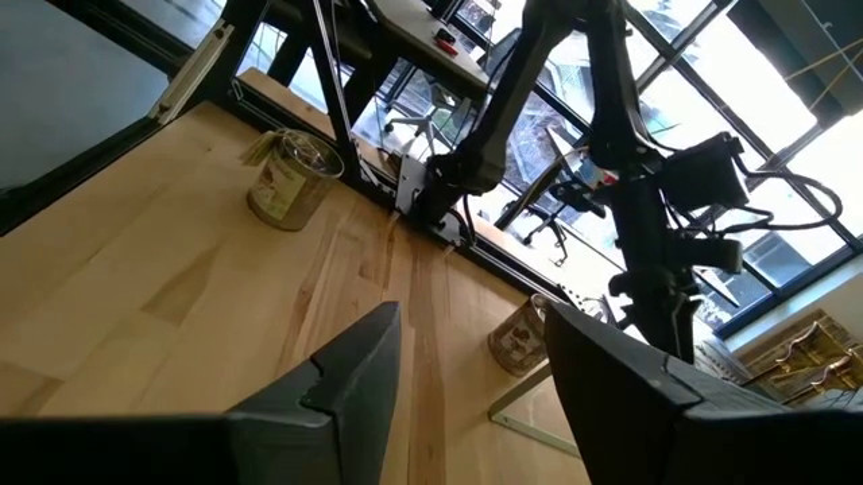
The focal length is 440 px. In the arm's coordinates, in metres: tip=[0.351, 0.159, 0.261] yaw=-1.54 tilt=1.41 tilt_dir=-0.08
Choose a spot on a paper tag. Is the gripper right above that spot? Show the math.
Paper tag: pixel (279, 182)
Spot straight below the gripper: below the picture
Gap right in the picture ~ -0.087 m
Gap up in the picture ~ 0.354 m
Picture right, in the arm's axes = (cos(yaw), sin(yaw)) = (cos(-1.54), sin(-1.54)) = (0.031, -1.000)
Picture up, in the arm's axes = (-sin(yaw), cos(yaw)) = (1.000, 0.031)
Move = gap right * picture right + gap up * picture up = -0.087 * (0.031, -1.000) + 0.354 * (1.000, 0.031) = (0.351, 0.098) m
New position = tip + move = (0.351, 0.159) + (0.351, 0.098) = (0.702, 0.257) m
Distance to move = sqrt(0.351**2 + 0.098**2) = 0.364 m
Lined up (within 0.02 m)? 0.364 >= 0.02, so no
